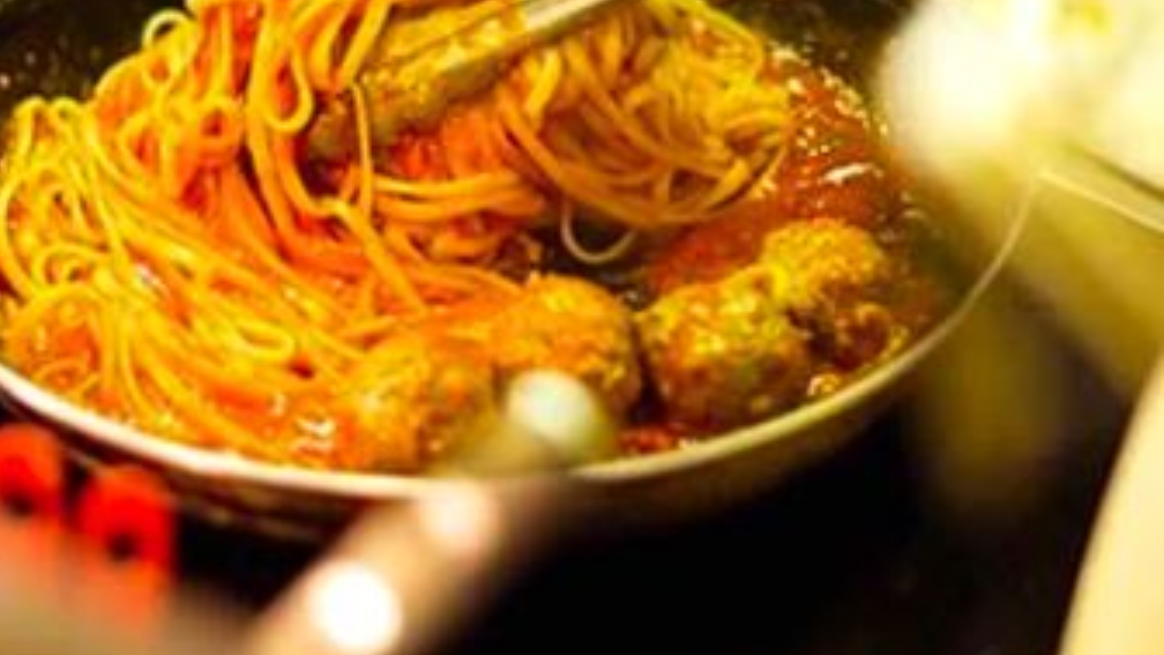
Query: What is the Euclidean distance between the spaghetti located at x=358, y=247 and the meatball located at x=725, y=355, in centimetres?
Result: That's roughly 12 cm.
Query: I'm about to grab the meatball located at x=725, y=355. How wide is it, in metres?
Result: Looks like 0.04 m.
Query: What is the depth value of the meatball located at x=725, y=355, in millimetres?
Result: Estimated at 1088 mm.
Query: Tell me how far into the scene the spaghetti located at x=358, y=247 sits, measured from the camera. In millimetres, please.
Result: 1163 mm.
